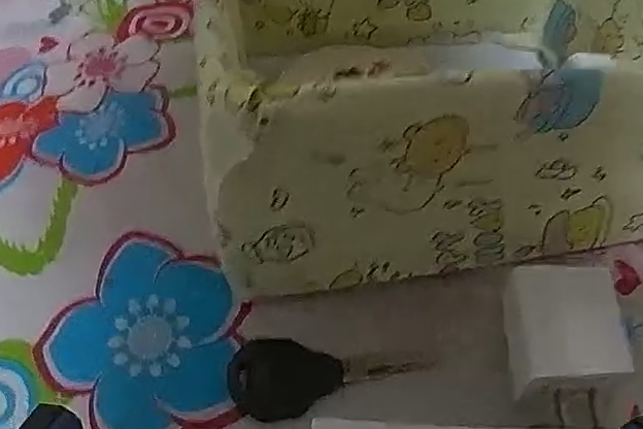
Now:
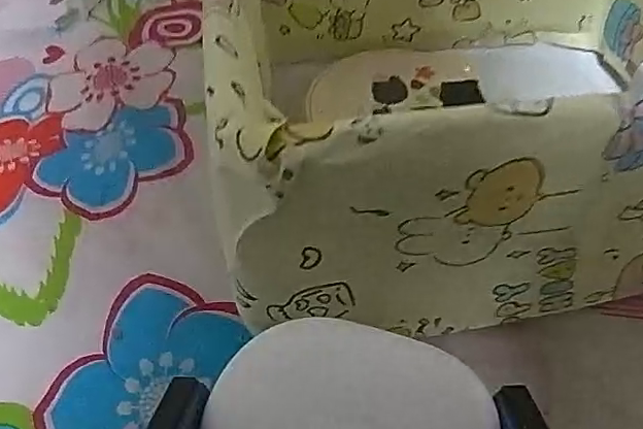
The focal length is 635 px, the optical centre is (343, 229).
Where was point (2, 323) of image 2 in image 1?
[4, 273]
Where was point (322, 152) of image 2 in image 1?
[290, 106]
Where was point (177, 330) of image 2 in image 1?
[161, 277]
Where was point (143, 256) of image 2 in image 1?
[132, 215]
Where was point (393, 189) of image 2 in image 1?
[345, 139]
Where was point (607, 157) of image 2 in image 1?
[519, 119]
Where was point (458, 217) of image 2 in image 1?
[398, 166]
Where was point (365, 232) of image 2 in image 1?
[323, 177]
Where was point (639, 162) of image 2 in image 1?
[549, 125]
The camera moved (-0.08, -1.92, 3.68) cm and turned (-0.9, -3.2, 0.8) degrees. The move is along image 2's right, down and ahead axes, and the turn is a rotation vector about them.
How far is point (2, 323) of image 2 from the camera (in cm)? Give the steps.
Same point in image 1: (4, 273)
Lens distortion: too large to triangulate
Depth by eye ≈ 21.4 cm
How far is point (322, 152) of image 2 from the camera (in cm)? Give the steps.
Same point in image 1: (290, 106)
Lens distortion: small
Without the rotation = (290, 106) rotated by (0.9, 3.2, -0.8) degrees = (324, 97)
Disparity in y = 97 − 152 = -55 px
Pixels from centre = 97 − 229 = -132 px
Depth = (focal length × move down − pixels from centre × move ahead) ÷ disparity = (635 × (-1.92) − (-132) × 3.68) ÷ (-55) = (-1219.2 − (-485.76)) ÷ (-55) = -733.44 ÷ (-55) = 13.3 cm
